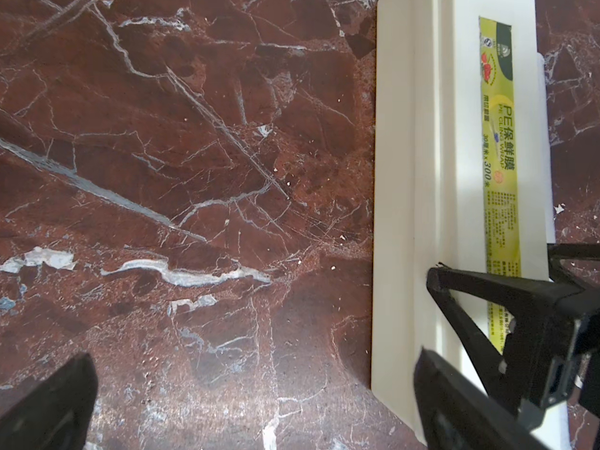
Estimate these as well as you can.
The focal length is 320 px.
the yellow-green label distance (gripper tips): 23.8 centimeters
